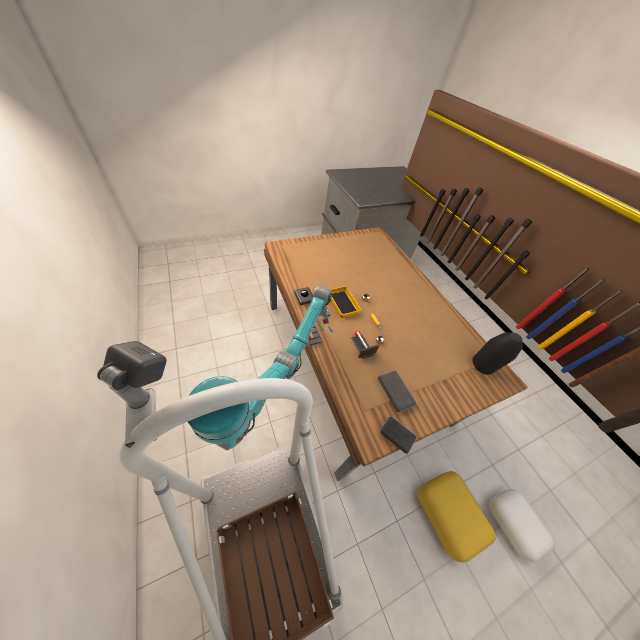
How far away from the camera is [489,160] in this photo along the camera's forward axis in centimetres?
180.9

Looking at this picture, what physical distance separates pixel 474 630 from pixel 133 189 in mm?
4281

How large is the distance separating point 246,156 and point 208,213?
0.79 metres

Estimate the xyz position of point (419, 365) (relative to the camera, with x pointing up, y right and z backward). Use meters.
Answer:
(-0.273, 0.597, -1.561)

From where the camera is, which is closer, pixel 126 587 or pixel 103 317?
pixel 126 587

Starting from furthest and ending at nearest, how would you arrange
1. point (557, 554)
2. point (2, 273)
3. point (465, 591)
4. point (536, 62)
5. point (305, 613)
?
point (536, 62) → point (557, 554) → point (465, 591) → point (305, 613) → point (2, 273)

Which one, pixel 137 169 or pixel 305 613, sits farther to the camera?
pixel 137 169

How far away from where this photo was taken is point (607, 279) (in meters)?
1.40

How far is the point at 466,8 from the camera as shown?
2.57 m

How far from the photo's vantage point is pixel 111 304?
195.9 centimetres

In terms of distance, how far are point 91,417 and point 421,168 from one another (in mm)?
3007

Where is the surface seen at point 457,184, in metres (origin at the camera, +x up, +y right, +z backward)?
(1.078, 1.094, -2.070)

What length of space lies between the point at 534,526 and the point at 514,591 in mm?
385

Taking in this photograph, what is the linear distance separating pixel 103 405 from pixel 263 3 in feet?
10.33

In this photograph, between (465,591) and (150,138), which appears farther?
(150,138)

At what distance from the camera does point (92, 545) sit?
1.15 meters

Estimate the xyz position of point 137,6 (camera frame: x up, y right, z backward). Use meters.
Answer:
(2.220, -1.292, -1.841)

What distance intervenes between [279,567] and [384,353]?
124.2 cm

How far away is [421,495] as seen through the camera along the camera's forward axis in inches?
68.13

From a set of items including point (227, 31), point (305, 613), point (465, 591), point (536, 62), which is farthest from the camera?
point (536, 62)

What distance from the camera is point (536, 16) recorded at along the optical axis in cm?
215.7

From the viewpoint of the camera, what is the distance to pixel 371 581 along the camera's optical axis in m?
1.52

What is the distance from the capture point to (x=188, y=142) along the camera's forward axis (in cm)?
252.7
